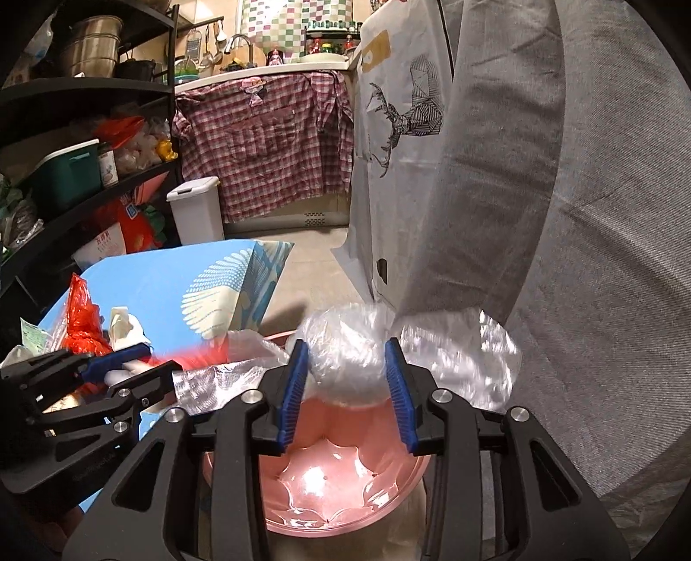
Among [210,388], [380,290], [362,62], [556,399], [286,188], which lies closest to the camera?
[210,388]

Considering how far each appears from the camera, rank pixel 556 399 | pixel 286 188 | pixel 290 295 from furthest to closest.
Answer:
pixel 286 188 → pixel 290 295 → pixel 556 399

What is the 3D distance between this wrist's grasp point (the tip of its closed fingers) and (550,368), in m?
0.160

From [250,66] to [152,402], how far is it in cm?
172.2

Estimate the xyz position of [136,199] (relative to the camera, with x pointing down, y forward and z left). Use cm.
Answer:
(-32.0, 74.6, 80.0)

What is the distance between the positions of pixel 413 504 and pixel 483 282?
434 millimetres

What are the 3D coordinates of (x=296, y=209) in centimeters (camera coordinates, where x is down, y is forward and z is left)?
(-36.8, 127.4, 24.1)

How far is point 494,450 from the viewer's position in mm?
61

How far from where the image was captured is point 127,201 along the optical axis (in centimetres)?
70.6

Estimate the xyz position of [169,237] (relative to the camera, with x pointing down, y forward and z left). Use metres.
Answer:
(-0.217, 1.044, 0.832)

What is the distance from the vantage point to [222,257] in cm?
44.7

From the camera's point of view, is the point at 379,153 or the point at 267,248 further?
the point at 267,248

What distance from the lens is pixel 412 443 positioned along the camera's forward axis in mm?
64

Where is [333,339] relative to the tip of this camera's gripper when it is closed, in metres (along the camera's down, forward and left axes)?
(-0.008, 0.002, 0.007)

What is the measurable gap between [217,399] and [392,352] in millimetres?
88

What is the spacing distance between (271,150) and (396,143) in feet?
2.812

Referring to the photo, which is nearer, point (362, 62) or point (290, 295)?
point (362, 62)

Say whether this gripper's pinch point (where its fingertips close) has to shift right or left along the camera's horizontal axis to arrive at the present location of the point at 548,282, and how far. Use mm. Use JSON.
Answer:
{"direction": "right", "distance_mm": 156}

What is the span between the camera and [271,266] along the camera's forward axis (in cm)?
54.4

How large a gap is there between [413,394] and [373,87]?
19.36 inches

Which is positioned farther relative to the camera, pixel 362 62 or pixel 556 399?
pixel 362 62

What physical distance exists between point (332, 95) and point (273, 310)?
0.899 metres

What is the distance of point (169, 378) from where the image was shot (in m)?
0.124

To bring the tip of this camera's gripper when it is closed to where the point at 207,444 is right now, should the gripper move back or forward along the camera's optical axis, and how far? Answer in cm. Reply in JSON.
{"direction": "back", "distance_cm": 6.7}

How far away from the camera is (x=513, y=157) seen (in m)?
0.166

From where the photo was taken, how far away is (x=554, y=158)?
139 millimetres

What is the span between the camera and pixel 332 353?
0.416 ft
